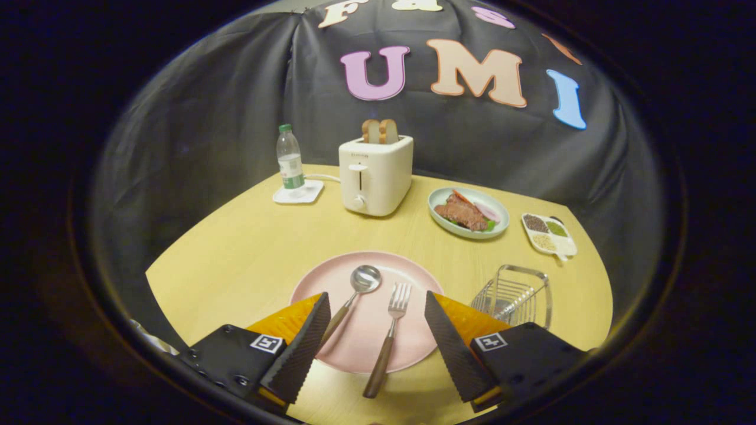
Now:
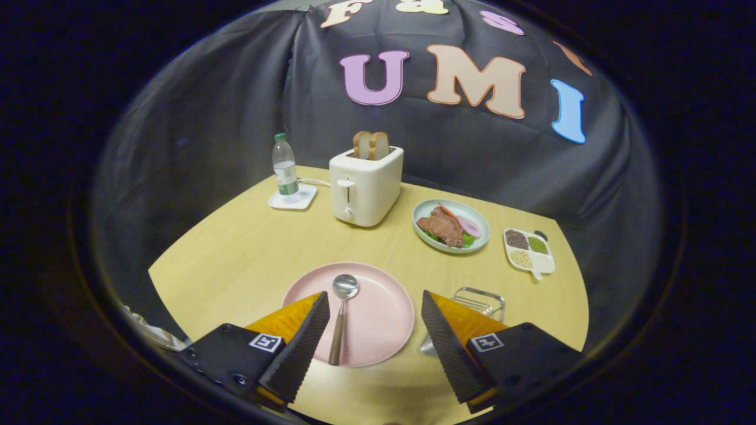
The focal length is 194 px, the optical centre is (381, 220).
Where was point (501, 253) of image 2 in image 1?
[523, 237]
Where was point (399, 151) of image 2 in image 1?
[408, 139]
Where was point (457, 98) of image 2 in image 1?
[460, 89]
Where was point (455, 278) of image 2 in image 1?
[481, 263]
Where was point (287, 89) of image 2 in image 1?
[288, 89]
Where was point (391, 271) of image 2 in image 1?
[413, 260]
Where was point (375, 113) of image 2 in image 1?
[379, 109]
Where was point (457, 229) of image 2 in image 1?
[477, 213]
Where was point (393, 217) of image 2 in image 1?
[407, 206]
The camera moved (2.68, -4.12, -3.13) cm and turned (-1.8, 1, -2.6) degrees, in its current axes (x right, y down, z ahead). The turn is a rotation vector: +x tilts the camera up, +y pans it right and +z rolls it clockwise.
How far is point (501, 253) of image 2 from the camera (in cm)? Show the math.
Match in image 1: (523, 237)
Lens distortion: too large to triangulate
Depth by eye ≈ 39.3 cm
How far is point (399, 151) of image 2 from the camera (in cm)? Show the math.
Match in image 1: (408, 139)
Lens distortion: too large to triangulate
Depth by eye ≈ 48.0 cm
